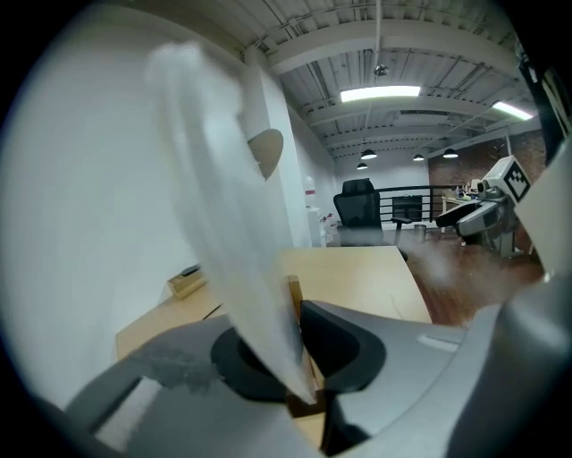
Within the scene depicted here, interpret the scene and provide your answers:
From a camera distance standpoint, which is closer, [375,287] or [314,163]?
[375,287]

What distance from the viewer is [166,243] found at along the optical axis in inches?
20.49

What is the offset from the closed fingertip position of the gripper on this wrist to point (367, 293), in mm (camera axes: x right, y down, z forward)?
(241, 141, 261)

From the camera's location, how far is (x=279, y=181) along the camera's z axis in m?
1.098

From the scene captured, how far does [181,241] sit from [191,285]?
23.4 cm

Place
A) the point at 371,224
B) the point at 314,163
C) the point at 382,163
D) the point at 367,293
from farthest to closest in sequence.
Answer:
the point at 382,163 → the point at 314,163 → the point at 371,224 → the point at 367,293

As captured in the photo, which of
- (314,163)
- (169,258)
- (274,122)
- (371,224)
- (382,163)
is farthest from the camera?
(382,163)

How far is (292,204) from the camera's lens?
1.262m

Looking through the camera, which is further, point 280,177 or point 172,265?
point 280,177

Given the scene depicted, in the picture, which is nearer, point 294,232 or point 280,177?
point 280,177

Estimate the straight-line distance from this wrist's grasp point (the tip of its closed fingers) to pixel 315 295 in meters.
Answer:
0.356

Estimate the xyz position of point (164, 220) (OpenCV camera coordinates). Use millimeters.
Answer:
(-597, -57, 516)

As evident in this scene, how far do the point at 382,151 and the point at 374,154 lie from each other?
1346 millimetres

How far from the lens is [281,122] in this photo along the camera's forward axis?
114.2 cm

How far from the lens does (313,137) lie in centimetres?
298.0

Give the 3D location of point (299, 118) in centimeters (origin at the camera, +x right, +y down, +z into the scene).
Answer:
(19.8, -207.0, 202.6)

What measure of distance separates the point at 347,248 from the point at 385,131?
4.690 meters

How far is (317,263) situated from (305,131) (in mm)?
2982

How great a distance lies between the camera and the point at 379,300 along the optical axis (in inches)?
13.12

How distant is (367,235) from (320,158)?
9.511 ft

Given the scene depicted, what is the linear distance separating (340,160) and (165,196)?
5.600 meters

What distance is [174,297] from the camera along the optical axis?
1.589ft

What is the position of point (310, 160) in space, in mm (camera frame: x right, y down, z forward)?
(456, -1516, 2636)

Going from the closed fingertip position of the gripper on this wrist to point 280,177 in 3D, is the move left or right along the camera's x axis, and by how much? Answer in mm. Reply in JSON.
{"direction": "left", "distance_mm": 81}

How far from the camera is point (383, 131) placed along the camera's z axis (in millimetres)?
3023

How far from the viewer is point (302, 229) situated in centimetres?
144.5

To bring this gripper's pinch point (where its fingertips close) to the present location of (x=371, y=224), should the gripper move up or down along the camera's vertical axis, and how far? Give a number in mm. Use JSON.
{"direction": "up", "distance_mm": 140}
